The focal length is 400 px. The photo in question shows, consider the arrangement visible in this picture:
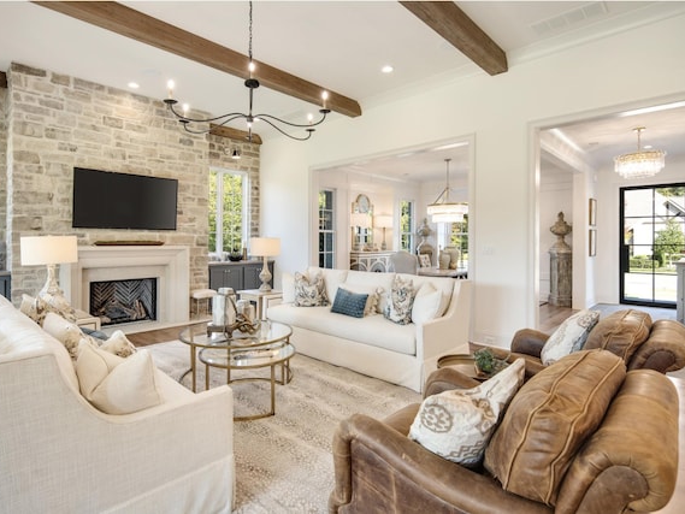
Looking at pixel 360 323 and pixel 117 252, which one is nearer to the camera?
pixel 360 323

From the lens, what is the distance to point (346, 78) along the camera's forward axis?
5.00 m

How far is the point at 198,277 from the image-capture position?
6285 millimetres

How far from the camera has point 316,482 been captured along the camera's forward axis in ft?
6.90

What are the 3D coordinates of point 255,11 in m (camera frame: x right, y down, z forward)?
(-0.76, -2.15, 3.45)

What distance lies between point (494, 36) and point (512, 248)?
2197 millimetres

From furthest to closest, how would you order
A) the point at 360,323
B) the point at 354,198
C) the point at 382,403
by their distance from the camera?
the point at 354,198 → the point at 360,323 → the point at 382,403

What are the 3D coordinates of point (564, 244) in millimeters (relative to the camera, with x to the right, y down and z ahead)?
(4386, -240, 8028)

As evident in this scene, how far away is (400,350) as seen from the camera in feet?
11.5

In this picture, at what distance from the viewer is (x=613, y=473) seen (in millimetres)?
922

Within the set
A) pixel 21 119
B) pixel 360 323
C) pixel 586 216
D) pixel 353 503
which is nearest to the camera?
pixel 353 503

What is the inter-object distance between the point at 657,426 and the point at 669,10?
4.01 m

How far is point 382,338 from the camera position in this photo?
142 inches

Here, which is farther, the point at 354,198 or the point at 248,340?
the point at 354,198

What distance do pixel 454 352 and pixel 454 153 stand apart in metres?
4.79

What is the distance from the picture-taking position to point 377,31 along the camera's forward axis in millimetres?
3868

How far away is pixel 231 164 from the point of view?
7.21 m

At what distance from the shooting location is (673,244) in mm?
7699

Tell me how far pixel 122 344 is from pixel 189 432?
71 cm

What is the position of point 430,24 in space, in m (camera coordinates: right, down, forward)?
(0.74, -1.97, 3.39)

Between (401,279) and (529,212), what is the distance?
1618mm

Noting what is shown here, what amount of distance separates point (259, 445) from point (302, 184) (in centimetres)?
501

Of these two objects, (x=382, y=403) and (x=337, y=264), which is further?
(x=337, y=264)
